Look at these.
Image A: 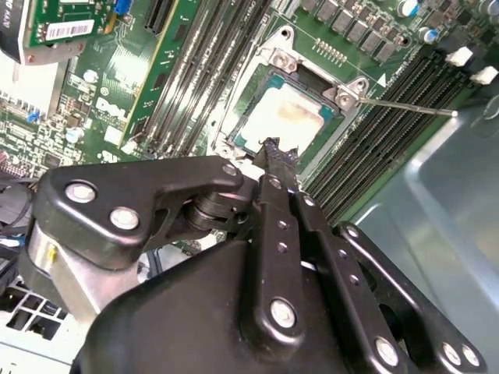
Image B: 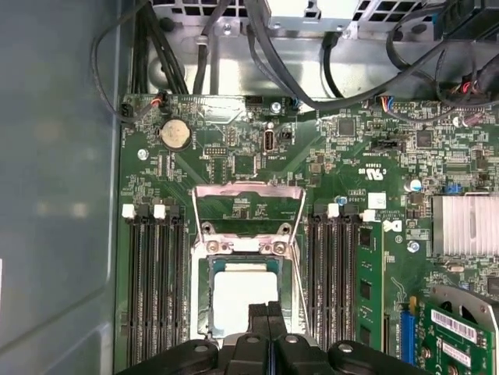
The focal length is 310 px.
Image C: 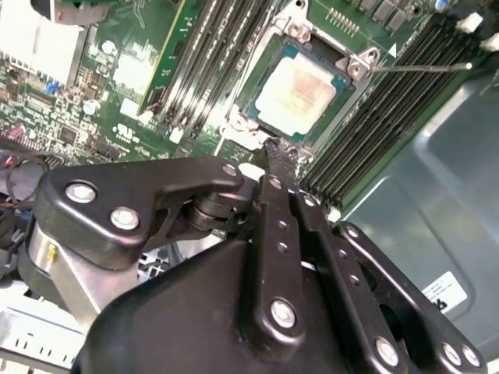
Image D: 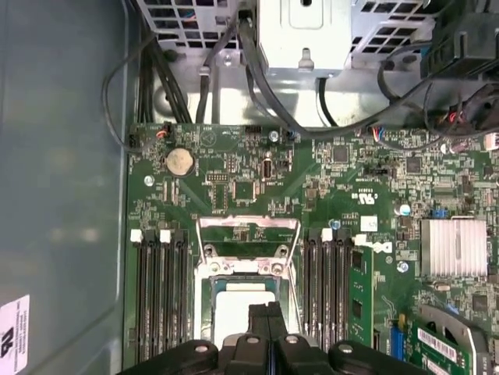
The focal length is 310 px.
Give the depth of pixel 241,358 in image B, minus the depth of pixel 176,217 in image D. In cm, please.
-14.1 cm.
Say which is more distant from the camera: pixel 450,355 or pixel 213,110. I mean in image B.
Pixel 213,110.
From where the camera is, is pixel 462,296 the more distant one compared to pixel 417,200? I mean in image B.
No.
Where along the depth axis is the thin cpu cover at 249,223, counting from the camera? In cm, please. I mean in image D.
About 23.5 cm.
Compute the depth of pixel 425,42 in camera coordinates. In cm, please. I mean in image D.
About 22.6 cm.
